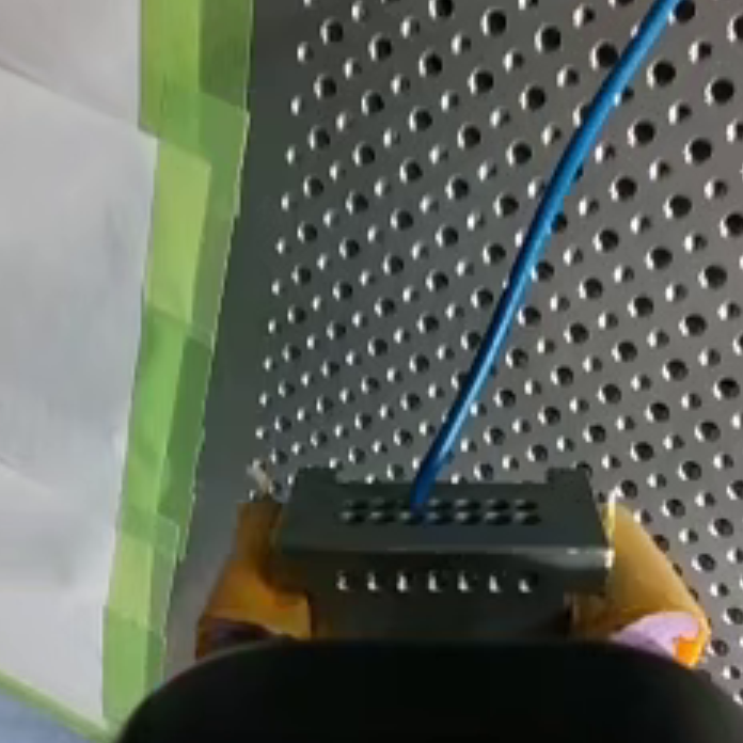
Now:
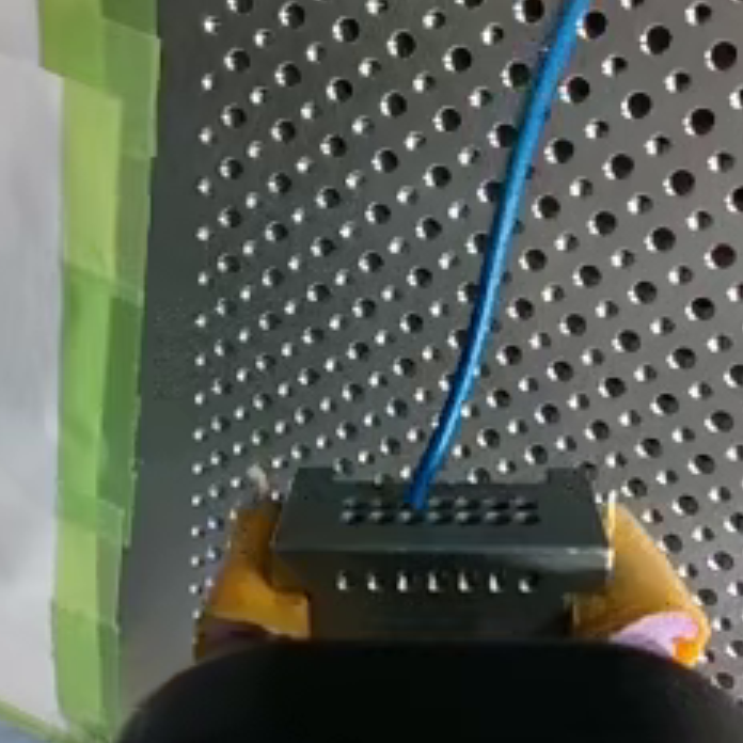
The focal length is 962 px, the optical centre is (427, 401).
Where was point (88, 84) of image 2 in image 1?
[181, 148]
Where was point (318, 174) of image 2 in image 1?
[387, 244]
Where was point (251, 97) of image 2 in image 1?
[332, 173]
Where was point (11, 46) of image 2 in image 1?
[117, 111]
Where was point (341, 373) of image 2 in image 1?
[393, 419]
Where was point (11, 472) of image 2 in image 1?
[77, 485]
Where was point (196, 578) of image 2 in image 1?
hidden
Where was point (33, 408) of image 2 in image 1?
[104, 429]
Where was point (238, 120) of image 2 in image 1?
[318, 191]
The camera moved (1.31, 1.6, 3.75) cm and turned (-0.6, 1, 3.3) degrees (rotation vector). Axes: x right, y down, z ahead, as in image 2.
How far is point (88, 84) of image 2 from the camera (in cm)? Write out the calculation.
Match in image 1: (181, 148)
Lens distortion: small
With the camera's turn undone = (181, 148) rotated by (0.6, -1, -3.3) degrees = (148, 151)
Shift in y = 151 − 84 = 67 px
Pixels from centre = 151 − 401 = -250 px
Depth = (focal length × move down − pixels from centre × move ahead) ÷ shift = (962 × 1.6 − (-250) × 3.75) ÷ 67 = (1539.2 − (-937.5)) ÷ 67 = 2476.7 ÷ 67 = 37.0 cm
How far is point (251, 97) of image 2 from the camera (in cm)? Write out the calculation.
Match in image 1: (332, 173)
Lens distortion: small
With the camera's turn undone = (332, 173) rotated by (0.6, -1, -3.3) degrees = (301, 168)
Shift in y = 168 − 97 = 71 px
Pixels from centre = 168 − 401 = -233 px
Depth = (focal length × move down − pixels from centre × move ahead) ÷ shift = (962 × 1.6 − (-233) × 3.75) ÷ 71 = (1539.2 − (-873.75)) ÷ 71 = 2412.95 ÷ 71 = 34.0 cm
